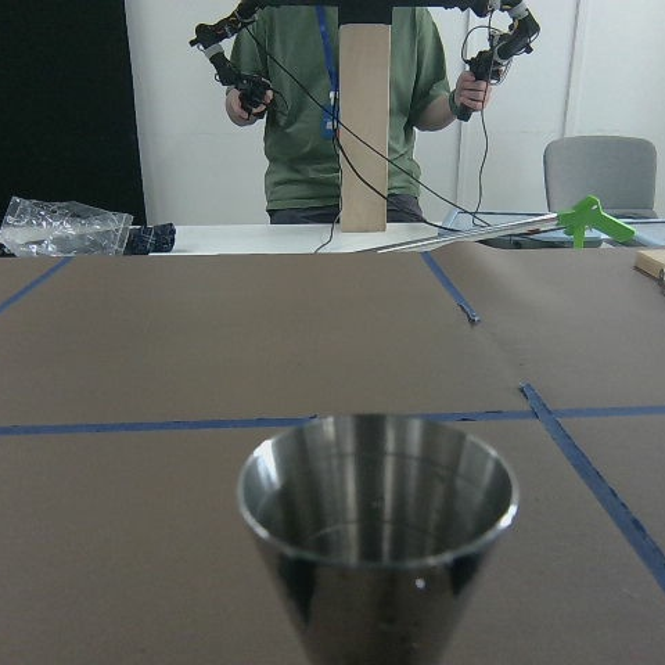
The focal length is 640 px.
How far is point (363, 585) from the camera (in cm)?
11.4
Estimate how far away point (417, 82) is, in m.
1.684
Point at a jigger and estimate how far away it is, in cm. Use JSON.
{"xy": [377, 513], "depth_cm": 13.0}
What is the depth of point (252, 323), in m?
0.529
